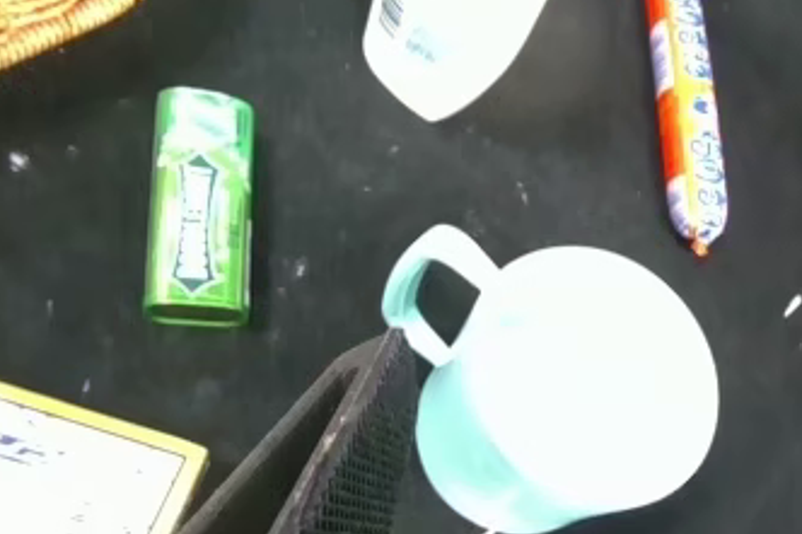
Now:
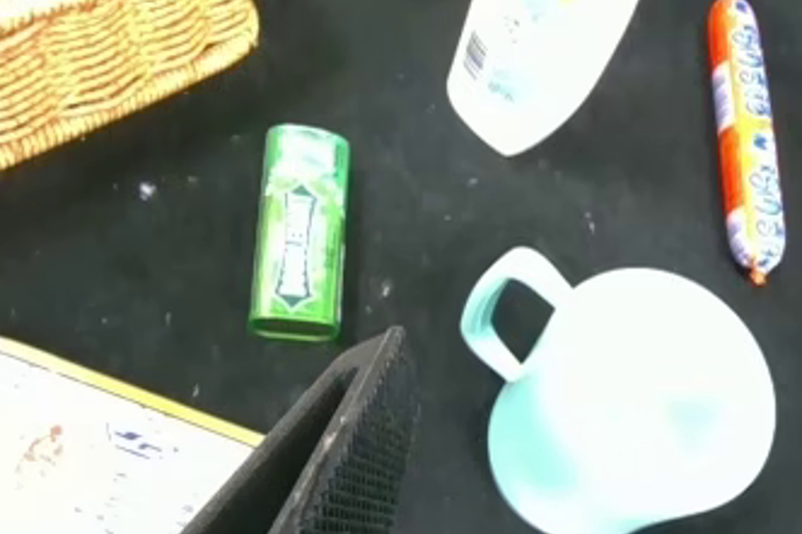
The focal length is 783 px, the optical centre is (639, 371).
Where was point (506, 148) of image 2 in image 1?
[429, 113]
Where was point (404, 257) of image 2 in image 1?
[319, 233]
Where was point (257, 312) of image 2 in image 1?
[153, 298]
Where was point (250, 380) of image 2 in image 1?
[148, 373]
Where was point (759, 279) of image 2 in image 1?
[701, 250]
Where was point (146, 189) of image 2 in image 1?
[16, 160]
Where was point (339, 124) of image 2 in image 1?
[240, 87]
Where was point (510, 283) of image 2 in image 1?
[433, 264]
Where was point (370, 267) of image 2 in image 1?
[281, 245]
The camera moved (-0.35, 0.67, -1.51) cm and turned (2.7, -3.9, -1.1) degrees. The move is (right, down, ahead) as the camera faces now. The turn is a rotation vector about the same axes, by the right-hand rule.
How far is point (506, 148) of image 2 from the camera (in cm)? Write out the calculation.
Match in image 1: (429, 113)
Lens distortion: small
Corrected for the turn = (429, 113) rotated by (-2.7, 3.9, 1.1) degrees = (492, 154)
Parallax in x = 492 − 506 = -14 px
Pixels from centre = 492 − 639 = -147 px
Depth = (focal length × move right − pixels from centre × move ahead) ÷ parallax = (783 × (-0.35) − (-147) × (-1.51)) ÷ (-14) = (-274.05 − 221.97) ÷ (-14) = -496.02 ÷ (-14) = 35.4 cm
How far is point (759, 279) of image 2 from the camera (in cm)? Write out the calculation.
Match in image 1: (701, 250)
Lens distortion: small
Corrected for the turn = (701, 250) rotated by (-2.7, 3.9, 1.1) degrees = (756, 288)
Parallax in y = 288 − 279 = 9 px, too small to triangulate
Depth by eye ≈ 38.2 cm
